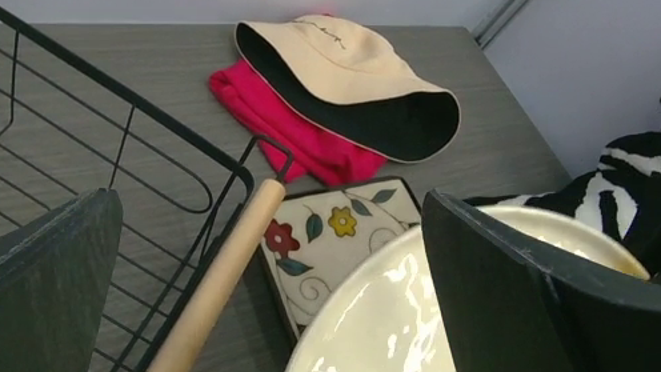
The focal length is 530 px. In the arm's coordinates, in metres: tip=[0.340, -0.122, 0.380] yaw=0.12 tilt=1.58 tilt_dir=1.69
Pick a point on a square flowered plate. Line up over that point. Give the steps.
Square flowered plate: pixel (321, 234)
Going straight down, the gripper lands at: (164, 366)
Offset right in the picture ≈ 0.166 m
Offset up in the picture ≈ 0.189 m
Picture right, in the arm's axes = (cos(yaw), sin(yaw)) = (cos(0.12), sin(0.12)) = (0.993, 0.120)
Picture up, in the arm's axes = (-sin(yaw), cos(yaw)) = (-0.120, 0.993)
Move = offset right × picture right + offset up × picture up = 0.166 × (0.993, 0.120) + 0.189 × (-0.120, 0.993) = (0.142, 0.208) m
New position = tip + move = (0.340, -0.122) + (0.142, 0.208) = (0.482, 0.086) m
Distance to move = √(0.142² + 0.208²) = 0.252 m
Lined up before moving (within 0.02 m)? 0.252 ≥ 0.02, so no
